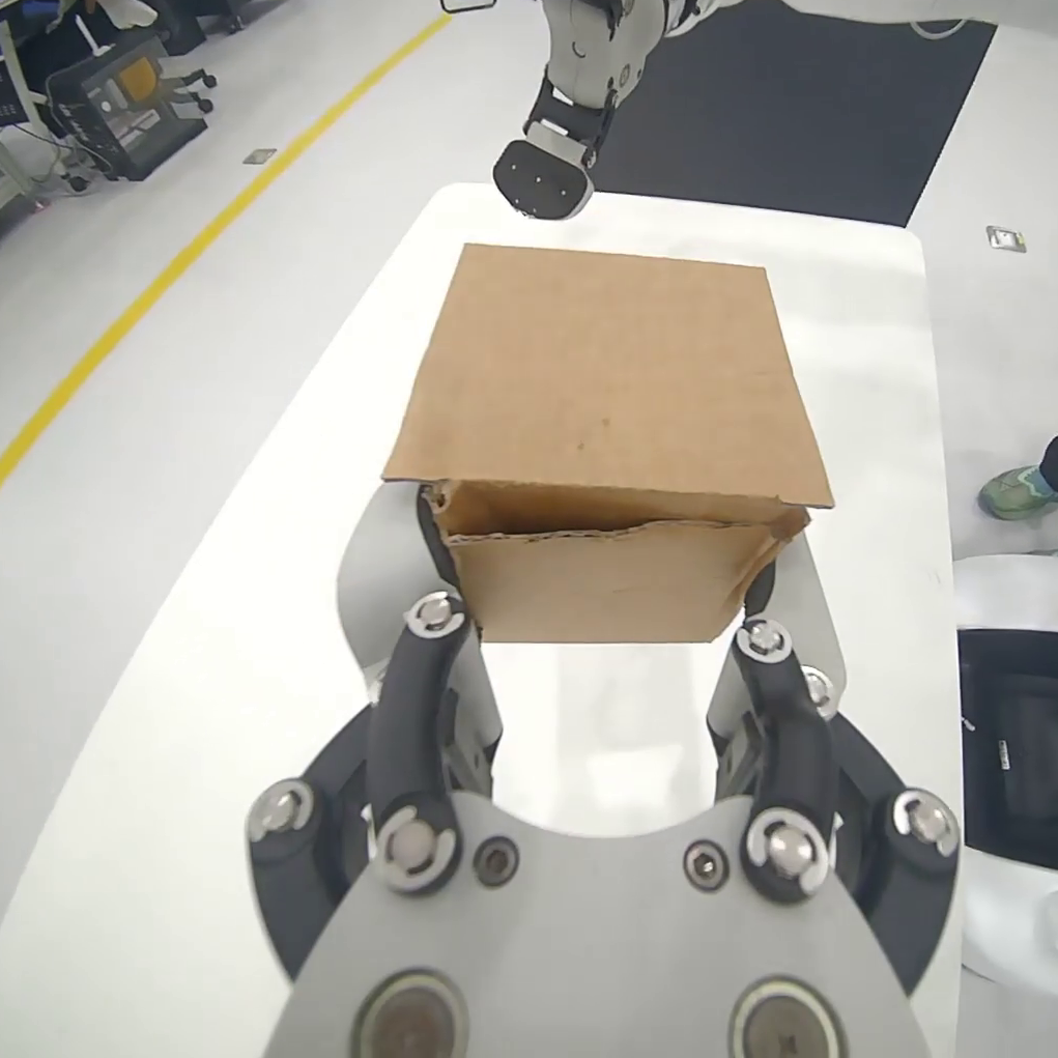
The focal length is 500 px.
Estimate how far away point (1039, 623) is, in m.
0.665
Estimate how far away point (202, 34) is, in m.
2.827
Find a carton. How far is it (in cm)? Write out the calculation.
Location: (605, 432)
Opposite edges: (398, 437), (822, 465)
Size in the image = √((822 - 398)² + (465 - 437)²) = 425 px
True size ≈ 8.0 cm
Depth = focal length · true size / size in the image = 500 · 8.0 / 425 = 9.4 cm
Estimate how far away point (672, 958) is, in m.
0.049
